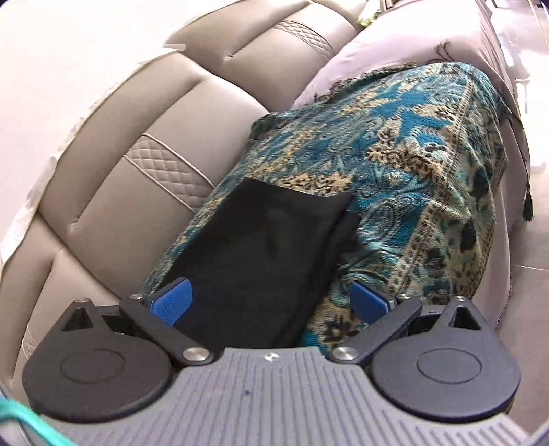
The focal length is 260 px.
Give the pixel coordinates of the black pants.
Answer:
(261,247)

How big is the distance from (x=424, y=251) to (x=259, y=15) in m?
0.96

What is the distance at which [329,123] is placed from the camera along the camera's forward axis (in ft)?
1.05

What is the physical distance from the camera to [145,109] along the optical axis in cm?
58.0

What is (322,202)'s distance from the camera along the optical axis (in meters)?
0.20

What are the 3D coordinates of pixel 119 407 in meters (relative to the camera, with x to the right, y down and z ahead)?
(-0.030, 0.037, 0.033)

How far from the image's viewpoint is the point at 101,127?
539 millimetres

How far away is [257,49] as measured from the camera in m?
0.69

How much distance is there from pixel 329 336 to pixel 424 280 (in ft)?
0.22

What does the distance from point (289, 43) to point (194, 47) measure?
314mm

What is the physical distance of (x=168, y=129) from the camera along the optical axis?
0.58 m

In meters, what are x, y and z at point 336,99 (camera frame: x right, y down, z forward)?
(0.105, -0.201, 0.383)

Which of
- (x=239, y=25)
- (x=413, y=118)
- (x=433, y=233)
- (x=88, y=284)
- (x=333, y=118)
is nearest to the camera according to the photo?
(x=433, y=233)

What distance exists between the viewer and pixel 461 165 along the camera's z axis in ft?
0.52

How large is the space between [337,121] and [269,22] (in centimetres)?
72.8

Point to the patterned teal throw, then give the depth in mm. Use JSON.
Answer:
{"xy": [395, 165], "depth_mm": 192}

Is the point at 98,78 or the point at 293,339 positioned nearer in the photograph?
the point at 293,339

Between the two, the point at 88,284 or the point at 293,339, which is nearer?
the point at 293,339

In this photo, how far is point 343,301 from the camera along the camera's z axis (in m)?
0.15
